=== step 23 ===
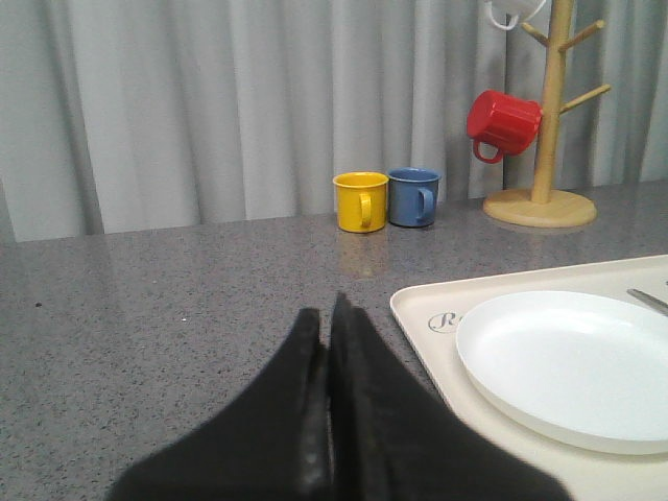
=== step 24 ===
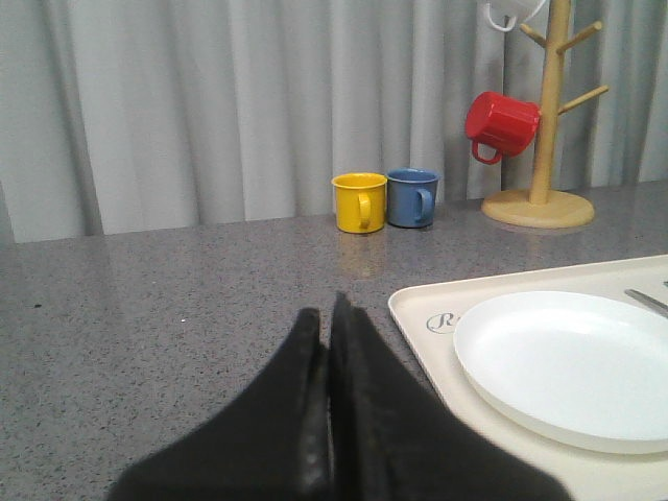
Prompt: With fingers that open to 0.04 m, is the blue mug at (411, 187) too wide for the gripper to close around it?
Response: yes

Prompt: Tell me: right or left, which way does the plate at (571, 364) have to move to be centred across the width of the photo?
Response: left

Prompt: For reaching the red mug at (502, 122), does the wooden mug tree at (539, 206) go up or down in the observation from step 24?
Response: up

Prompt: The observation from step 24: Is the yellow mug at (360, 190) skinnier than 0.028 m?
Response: no

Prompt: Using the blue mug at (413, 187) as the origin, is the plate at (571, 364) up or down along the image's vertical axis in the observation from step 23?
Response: down

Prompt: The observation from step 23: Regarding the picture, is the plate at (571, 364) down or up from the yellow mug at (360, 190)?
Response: down

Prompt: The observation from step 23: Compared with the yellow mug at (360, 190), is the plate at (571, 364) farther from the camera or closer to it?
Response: closer

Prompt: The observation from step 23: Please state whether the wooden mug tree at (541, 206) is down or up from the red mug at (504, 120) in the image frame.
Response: down

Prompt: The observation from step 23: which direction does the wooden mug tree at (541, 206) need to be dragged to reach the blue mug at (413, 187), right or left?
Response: left

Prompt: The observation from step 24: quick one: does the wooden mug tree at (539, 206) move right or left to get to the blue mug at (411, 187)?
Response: left

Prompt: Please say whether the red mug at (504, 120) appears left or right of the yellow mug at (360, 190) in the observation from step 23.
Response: right

